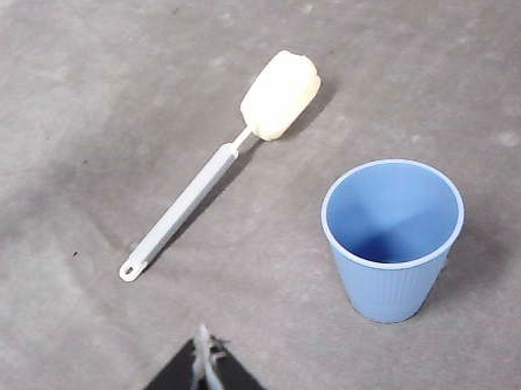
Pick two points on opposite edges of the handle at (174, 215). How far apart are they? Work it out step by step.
Real size ≈ 16.8 cm
Opposite edges: (122, 279), (234, 144)
Size in the image = √((234 − 122)² + (279 − 144)²) = 175 px
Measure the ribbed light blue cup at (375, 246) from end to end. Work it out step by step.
Real size ≈ 10.8 cm
Opposite edges: (349, 299), (418, 163)
Size in the image = √((418 − 349)² + (299 − 163)²) = 153 px
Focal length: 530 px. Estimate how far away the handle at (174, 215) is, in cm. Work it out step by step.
Distance = focal length × real size / size in the image = 530 × 16.8 / 175 = 50.9 cm
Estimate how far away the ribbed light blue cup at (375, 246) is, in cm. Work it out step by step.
Distance = focal length × real size / size in the image = 530 × 10.8 / 153 = 37.4 cm
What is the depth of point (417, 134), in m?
0.489
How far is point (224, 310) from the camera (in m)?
0.442
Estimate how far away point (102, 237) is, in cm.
51.7
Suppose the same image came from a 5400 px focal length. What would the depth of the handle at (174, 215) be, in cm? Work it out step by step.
Distance = focal length × real size / size in the image = 5400 × 16.8 / 175 = 518.4 cm
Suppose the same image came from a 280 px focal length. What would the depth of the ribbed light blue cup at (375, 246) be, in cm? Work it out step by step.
Distance = focal length × real size / size in the image = 280 × 10.8 / 153 = 19.8 cm
